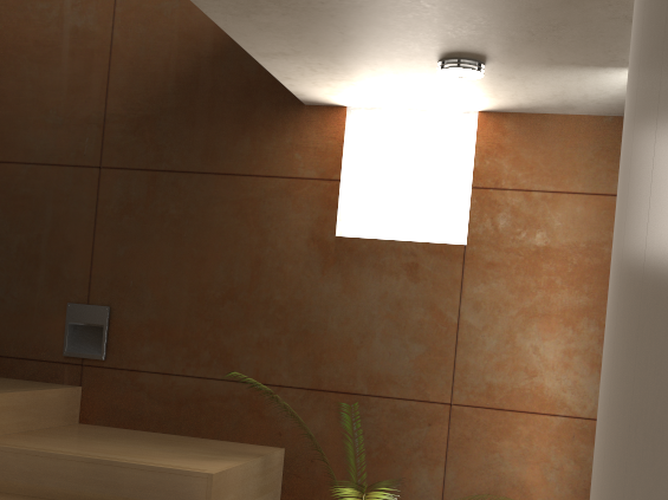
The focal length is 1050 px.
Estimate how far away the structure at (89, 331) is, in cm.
515.5
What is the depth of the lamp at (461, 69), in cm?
390.0
